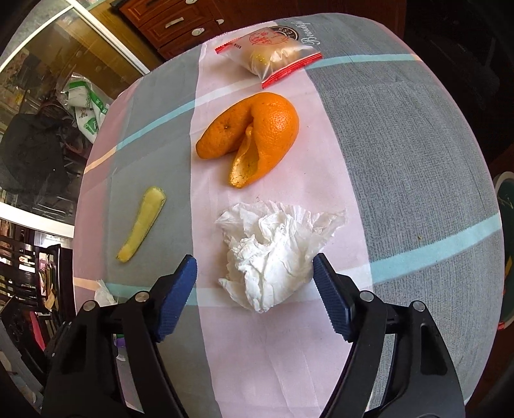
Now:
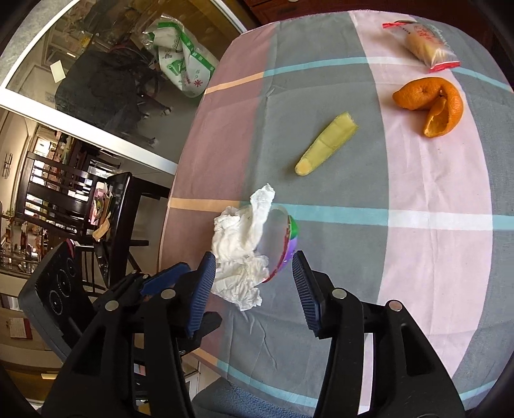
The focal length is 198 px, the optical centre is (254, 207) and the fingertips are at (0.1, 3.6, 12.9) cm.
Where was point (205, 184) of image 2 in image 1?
[86, 267]
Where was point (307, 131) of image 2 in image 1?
[132, 211]
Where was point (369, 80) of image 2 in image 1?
[185, 133]
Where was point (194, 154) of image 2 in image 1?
[78, 239]
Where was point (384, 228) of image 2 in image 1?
[194, 308]
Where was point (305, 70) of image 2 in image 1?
[140, 138]
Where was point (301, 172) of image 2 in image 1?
[122, 259]
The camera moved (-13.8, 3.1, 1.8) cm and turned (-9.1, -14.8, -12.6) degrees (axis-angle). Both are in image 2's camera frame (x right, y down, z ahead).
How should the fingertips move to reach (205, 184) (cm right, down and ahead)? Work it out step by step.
Match in image 1: (86, 267)
Lens distortion: too large to triangulate
Depth ≈ 26.2 cm
Right of the camera = (x - centre x) * depth / focal length = (205 - 254) * 26.2 / 198 = -6.5 cm
Down from the camera = (y - centre y) * depth / focal length = (184 - 207) * 26.2 / 198 = -3.0 cm
From the fingertips = (right, down, depth) - fingertips = (-6.5, -3.0, 26.2) - (0.1, 3.6, 12.9) = (-6.6, -6.6, 13.3) cm
Between the fingers? no
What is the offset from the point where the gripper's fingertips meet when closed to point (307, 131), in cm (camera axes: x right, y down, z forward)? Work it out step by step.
Match in image 1: (132, 211)
Lens distortion: too large to triangulate
Depth ≈ 20.2 cm
Right of the camera ≈ 5.9 cm
Down from the camera ≈ -8.4 cm
From the fingertips = (right, down, depth) - fingertips = (5.9, -8.4, 20.2) - (0.1, 3.6, 12.9) = (5.8, -12.0, 7.3) cm
Between the fingers? no
